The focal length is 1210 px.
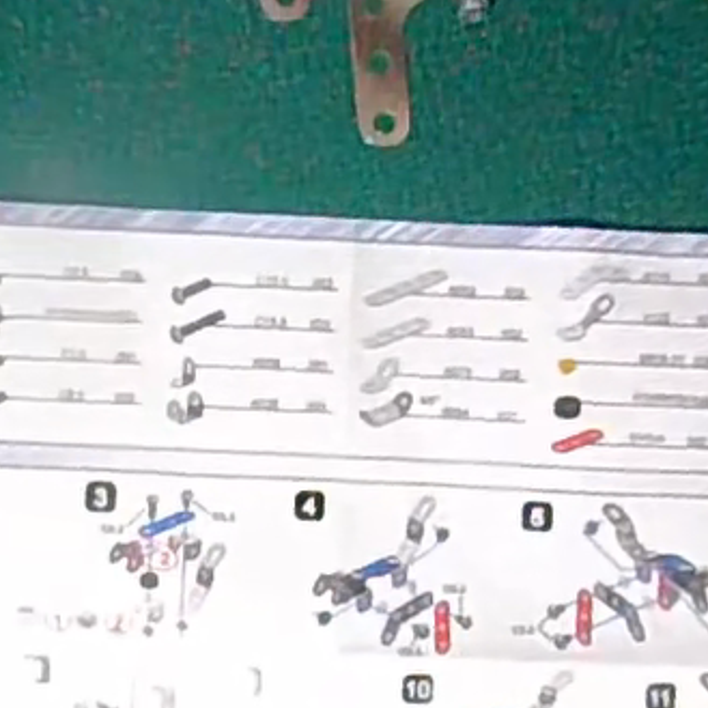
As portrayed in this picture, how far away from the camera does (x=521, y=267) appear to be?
0.234 metres

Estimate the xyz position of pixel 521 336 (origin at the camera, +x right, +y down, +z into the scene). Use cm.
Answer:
(3.2, -0.3, 23.4)

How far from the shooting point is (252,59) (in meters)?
0.234

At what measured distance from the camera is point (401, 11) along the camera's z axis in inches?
9.15

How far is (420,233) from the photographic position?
0.234 meters

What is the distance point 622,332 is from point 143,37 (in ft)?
0.353

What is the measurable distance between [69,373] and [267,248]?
45mm

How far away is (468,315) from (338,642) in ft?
0.221

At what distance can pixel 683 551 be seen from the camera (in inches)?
9.42

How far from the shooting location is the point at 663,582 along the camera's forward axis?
0.784 feet

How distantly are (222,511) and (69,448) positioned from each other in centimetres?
3.2

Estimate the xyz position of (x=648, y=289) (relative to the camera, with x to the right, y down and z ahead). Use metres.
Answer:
(0.056, -0.012, 0.234)

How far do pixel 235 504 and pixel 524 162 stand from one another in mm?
85

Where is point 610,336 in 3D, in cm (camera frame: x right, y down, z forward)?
(4.8, -0.3, 23.4)

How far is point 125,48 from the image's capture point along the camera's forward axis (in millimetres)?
233

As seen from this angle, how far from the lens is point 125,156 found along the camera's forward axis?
23.6 centimetres

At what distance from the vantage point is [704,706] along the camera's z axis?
0.238 meters
